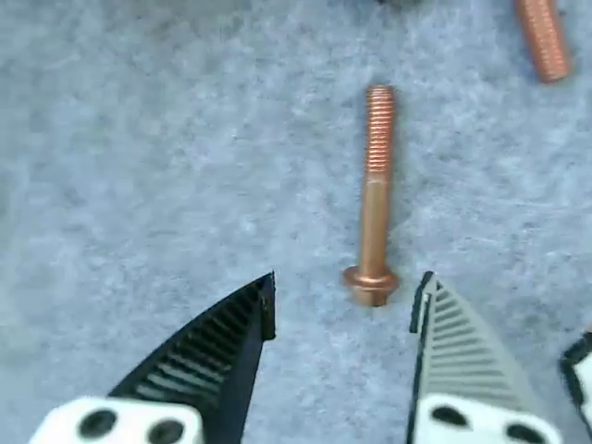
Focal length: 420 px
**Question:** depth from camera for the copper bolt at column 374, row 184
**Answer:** 135 mm

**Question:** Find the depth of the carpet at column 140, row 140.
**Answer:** 147 mm

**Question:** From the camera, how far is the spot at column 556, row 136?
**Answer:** 127 mm

